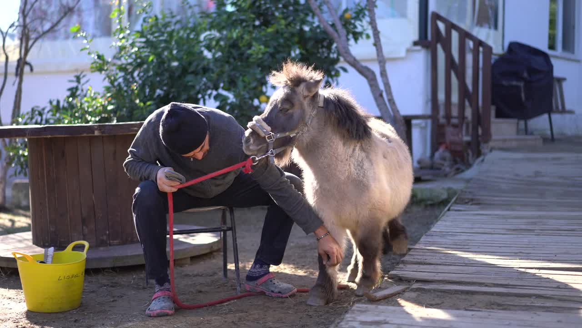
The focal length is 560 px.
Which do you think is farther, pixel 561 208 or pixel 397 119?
pixel 397 119

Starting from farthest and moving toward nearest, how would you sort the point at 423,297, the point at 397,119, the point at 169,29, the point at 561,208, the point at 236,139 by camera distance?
the point at 169,29, the point at 397,119, the point at 561,208, the point at 236,139, the point at 423,297

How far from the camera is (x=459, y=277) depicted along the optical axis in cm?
311

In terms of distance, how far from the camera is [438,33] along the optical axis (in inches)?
338

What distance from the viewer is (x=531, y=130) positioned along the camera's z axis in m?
10.7

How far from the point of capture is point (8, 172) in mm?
9953

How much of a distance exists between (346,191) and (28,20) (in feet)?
27.0

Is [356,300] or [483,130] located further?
[483,130]

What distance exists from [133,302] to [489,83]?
6.20 metres

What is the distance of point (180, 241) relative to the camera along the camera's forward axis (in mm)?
4672

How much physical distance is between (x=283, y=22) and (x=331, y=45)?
2.56ft

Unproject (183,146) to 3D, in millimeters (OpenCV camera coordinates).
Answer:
(-583, -92, 3037)

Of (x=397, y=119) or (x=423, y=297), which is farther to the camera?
(x=397, y=119)

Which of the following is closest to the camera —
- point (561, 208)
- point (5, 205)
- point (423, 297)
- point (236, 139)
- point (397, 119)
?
point (423, 297)

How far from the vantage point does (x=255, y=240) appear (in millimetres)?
5496

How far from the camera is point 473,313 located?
254cm

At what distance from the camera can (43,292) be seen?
3.22m

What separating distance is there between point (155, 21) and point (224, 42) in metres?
0.89

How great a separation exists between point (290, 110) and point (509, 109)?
25.5ft

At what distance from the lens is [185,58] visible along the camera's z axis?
21.9 ft

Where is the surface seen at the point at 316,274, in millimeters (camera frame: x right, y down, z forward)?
(193, 830, 4219)

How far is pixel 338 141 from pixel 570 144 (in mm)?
7475

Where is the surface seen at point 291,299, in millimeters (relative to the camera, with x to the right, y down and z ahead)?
(1, 850, 3523)
